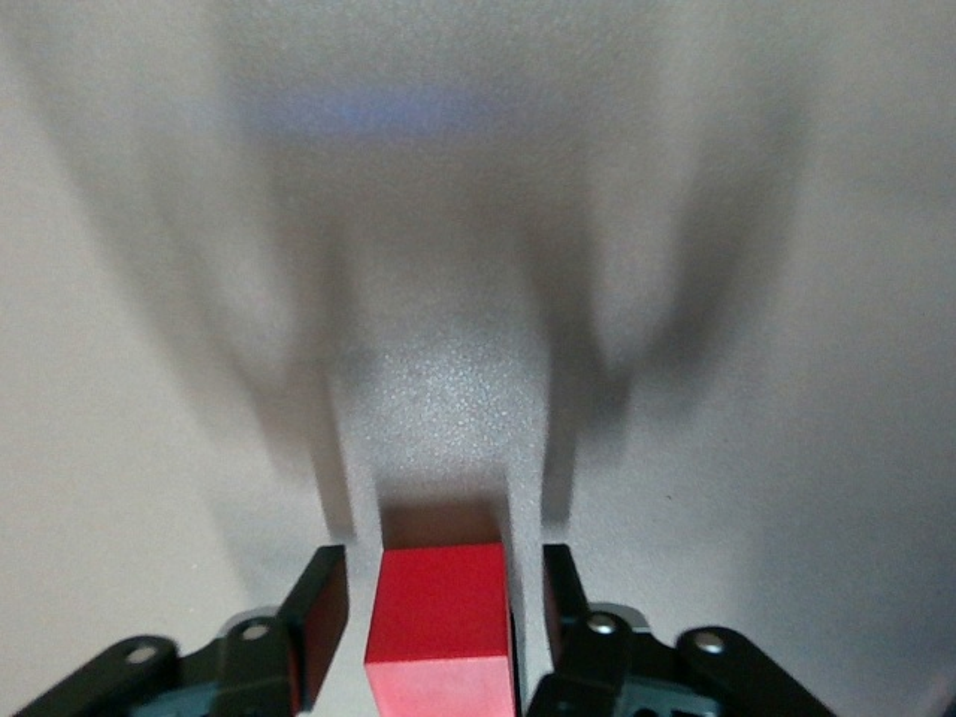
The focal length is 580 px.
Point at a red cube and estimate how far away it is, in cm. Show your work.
Location: (436, 619)
Edge pixels: (367, 637), (508, 629)
Apparent size = √((508 - 367)² + (637 - 629)²) = 141 px
Real size ≈ 3.4 cm
Depth = focal length × real size / apparent size = 580 × 3.4 / 141 = 14.0 cm
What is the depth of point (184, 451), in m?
0.147
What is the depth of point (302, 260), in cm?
12.3
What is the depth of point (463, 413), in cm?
14.3
